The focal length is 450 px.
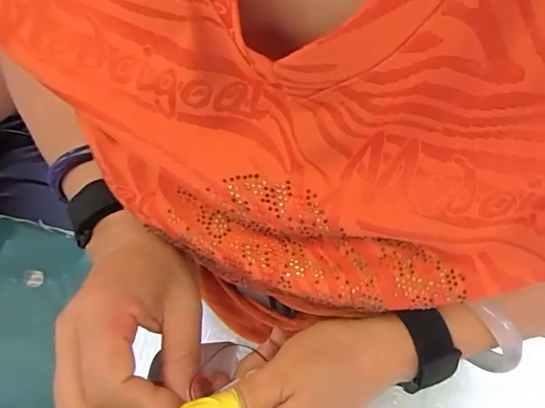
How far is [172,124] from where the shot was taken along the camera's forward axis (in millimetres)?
210

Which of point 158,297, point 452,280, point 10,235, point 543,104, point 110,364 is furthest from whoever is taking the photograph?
point 10,235

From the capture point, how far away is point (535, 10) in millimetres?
131

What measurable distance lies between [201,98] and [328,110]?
0.184 feet

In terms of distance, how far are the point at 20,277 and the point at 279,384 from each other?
0.437 meters

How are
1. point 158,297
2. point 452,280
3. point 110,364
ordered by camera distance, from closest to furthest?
point 452,280
point 110,364
point 158,297

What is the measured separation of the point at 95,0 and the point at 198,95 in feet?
0.184

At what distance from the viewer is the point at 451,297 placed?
19.7cm

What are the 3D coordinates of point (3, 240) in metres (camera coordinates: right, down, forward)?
(-0.309, 0.045, 0.574)

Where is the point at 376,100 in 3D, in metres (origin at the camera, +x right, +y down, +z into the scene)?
(0.038, -0.037, 0.161)

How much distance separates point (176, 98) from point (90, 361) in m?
0.129

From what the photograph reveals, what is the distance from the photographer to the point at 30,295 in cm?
54.5

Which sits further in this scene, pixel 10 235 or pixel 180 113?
pixel 10 235

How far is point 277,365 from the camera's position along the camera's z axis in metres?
0.229

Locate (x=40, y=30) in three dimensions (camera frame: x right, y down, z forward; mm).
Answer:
(-97, -73, 213)

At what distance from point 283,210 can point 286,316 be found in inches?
6.64

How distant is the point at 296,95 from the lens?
0.583 ft

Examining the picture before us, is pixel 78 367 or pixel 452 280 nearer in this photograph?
pixel 452 280

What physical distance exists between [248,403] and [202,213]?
0.099 metres

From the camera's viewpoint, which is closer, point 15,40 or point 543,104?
point 543,104

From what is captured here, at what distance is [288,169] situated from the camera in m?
0.206

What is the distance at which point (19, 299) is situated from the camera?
54.3 cm

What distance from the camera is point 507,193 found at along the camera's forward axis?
16.1cm
